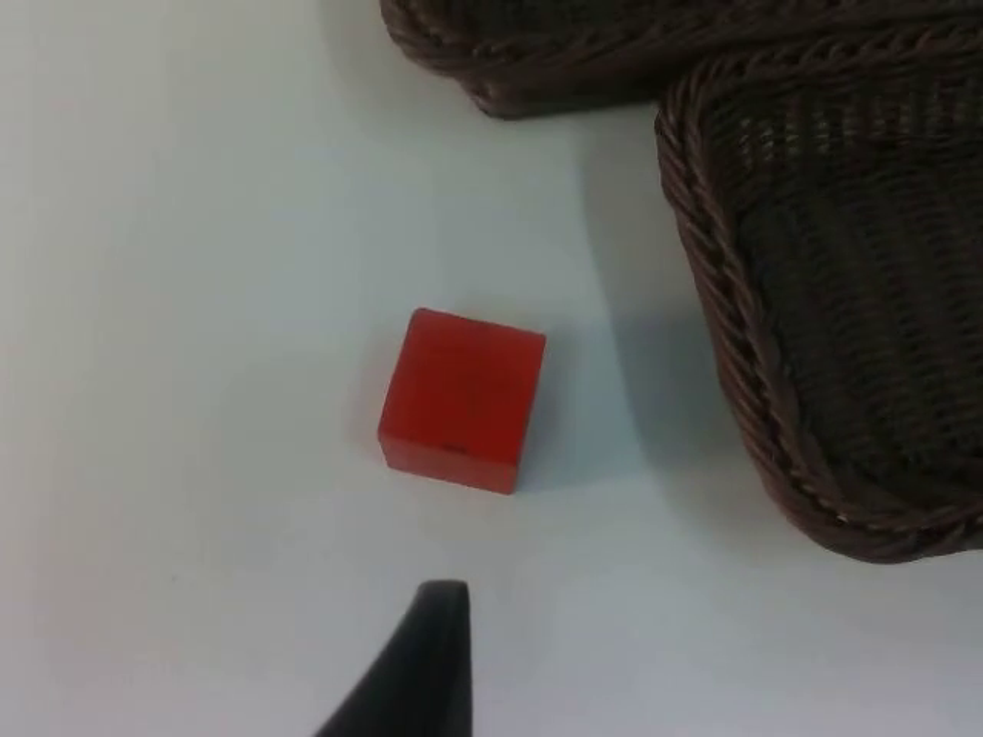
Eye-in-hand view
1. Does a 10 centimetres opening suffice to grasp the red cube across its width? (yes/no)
yes
